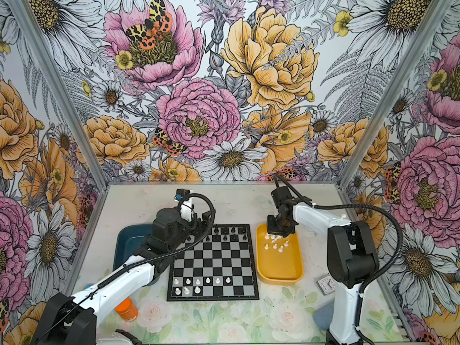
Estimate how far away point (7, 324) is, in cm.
69.2
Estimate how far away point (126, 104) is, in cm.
96.6
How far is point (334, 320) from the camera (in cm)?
65.9
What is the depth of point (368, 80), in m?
0.903
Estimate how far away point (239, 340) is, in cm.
79.8
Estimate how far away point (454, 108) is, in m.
0.702
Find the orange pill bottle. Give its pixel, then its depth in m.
(127, 308), 0.758 m
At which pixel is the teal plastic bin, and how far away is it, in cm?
(128, 238), 96.1 cm
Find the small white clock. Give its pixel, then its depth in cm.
(325, 284), 88.9 cm
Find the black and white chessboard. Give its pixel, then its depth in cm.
(222, 267), 93.4 cm
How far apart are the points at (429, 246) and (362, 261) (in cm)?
41.2
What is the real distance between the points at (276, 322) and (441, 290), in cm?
49.6
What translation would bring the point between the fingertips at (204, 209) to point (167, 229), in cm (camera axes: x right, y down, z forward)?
-8.2, 4.5, -20.0
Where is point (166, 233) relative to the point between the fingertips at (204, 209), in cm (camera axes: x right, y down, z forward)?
-8.6, 5.5, -20.2
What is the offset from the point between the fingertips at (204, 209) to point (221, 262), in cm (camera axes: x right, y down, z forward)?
6.0, 20.0, 12.8
